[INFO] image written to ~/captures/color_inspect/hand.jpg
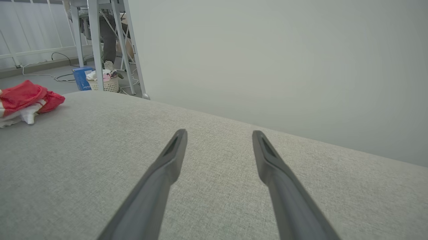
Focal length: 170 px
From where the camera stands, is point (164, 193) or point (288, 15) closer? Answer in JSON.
{"value": "point (164, 193)"}
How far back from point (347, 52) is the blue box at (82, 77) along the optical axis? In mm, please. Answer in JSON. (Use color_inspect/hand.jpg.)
{"value_mm": 1106}
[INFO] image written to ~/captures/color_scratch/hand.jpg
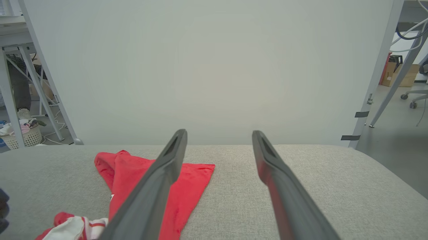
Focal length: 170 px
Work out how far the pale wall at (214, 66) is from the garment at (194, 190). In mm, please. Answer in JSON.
{"value_mm": 397}
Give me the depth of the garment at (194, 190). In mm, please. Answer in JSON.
{"value_mm": 280}
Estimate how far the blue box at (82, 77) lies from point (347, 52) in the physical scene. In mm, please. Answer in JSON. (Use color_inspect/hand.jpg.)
{"value_mm": 1872}
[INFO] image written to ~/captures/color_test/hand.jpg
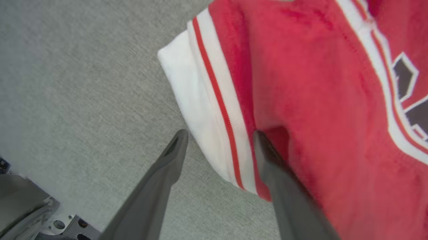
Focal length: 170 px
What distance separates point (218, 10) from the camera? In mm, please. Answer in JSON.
{"value_mm": 88}
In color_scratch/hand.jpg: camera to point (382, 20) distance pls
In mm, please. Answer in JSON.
{"value_mm": 431}
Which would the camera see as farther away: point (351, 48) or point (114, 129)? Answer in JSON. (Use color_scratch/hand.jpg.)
{"value": "point (114, 129)"}
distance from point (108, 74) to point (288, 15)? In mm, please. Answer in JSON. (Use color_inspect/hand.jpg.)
{"value_mm": 1507}
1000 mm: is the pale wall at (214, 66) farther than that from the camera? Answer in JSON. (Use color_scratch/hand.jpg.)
{"value": false}
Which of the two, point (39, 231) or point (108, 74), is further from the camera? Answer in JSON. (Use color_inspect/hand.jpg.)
{"value": "point (108, 74)"}
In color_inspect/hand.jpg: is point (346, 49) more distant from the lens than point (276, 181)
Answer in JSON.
{"value": true}
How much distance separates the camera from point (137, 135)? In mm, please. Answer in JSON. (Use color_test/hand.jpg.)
{"value_mm": 117}
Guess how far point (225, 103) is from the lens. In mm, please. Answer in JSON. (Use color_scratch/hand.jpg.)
{"value_mm": 591}
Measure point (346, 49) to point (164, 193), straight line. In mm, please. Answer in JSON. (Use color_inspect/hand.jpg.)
{"value_mm": 463}
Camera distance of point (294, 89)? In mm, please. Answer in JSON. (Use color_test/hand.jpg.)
{"value_mm": 80}
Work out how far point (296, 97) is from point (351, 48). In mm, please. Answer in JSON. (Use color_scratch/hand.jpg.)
{"value_mm": 203}
